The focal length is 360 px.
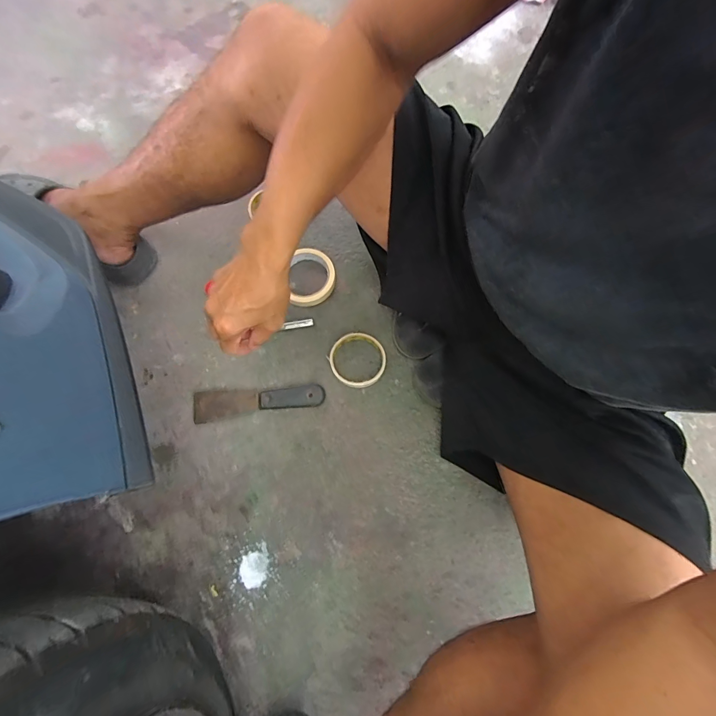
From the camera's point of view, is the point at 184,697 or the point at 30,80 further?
the point at 30,80

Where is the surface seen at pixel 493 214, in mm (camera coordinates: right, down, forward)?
(122, -129, 325)

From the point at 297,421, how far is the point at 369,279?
262 mm

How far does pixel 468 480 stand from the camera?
51.7 centimetres

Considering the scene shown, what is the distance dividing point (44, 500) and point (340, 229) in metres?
0.54

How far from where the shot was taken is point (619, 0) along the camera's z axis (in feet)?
0.54

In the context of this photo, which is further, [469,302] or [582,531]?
[469,302]

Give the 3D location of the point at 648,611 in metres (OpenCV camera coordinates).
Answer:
(0.185, 0.162, 0.230)

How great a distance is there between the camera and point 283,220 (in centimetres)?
33.8

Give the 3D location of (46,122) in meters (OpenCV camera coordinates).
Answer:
(-0.618, -0.467, 0.716)

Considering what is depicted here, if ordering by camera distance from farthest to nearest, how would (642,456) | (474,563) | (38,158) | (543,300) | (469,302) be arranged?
(38,158)
(474,563)
(469,302)
(642,456)
(543,300)

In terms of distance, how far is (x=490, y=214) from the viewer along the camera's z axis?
329 millimetres

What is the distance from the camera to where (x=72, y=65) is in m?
0.75

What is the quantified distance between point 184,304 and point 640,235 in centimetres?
59.2

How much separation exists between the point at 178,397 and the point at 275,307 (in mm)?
278

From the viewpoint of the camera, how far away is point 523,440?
0.37m

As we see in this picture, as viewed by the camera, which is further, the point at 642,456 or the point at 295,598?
the point at 295,598

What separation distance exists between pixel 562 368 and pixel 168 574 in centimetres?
55.5

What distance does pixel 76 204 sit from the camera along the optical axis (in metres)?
0.52

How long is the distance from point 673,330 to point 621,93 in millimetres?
134

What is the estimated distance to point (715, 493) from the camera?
50.5cm

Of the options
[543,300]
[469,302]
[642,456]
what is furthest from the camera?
[469,302]

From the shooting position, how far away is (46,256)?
1.221 ft
